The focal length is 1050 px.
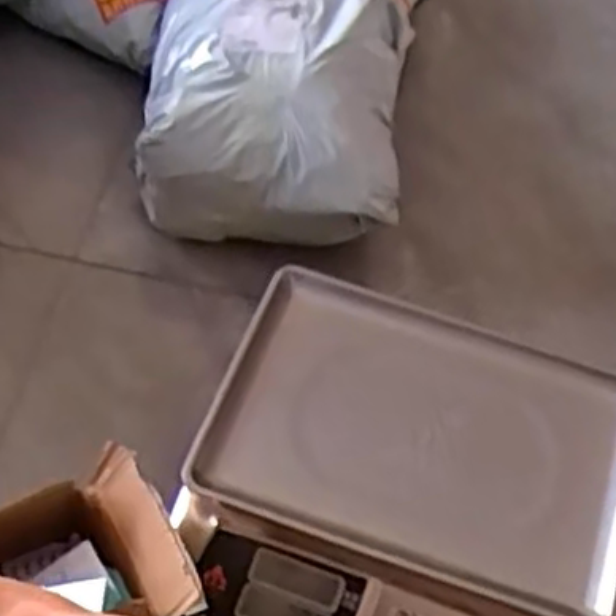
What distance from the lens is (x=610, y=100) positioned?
124.0 centimetres

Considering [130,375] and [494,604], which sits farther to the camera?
[130,375]

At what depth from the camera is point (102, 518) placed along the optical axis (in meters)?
0.786

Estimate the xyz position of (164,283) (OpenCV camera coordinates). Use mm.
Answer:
(-144, -24, 1052)

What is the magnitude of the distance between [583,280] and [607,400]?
10.50 inches

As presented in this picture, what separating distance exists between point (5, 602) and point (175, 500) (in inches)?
17.85

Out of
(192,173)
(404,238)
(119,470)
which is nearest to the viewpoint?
(119,470)

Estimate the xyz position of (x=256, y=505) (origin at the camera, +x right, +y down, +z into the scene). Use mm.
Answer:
(-39, 151, 799)

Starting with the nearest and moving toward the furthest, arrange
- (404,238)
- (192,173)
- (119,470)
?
(119,470) → (192,173) → (404,238)

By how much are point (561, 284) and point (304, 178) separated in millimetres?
310

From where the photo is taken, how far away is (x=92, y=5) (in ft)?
3.961

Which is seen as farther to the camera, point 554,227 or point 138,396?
point 554,227

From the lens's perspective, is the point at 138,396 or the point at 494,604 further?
the point at 138,396

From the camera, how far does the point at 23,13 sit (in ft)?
4.033

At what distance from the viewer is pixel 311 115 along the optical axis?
96.8 cm

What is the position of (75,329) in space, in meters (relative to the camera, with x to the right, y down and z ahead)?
(-0.227, 0.021, 1.019)

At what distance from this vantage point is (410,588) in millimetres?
792

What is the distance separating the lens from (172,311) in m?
1.044

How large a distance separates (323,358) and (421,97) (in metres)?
0.413

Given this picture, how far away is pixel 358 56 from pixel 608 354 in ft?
1.241

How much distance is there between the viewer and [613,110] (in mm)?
1233

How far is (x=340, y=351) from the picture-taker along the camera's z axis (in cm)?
89.2

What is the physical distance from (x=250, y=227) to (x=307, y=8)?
0.716ft
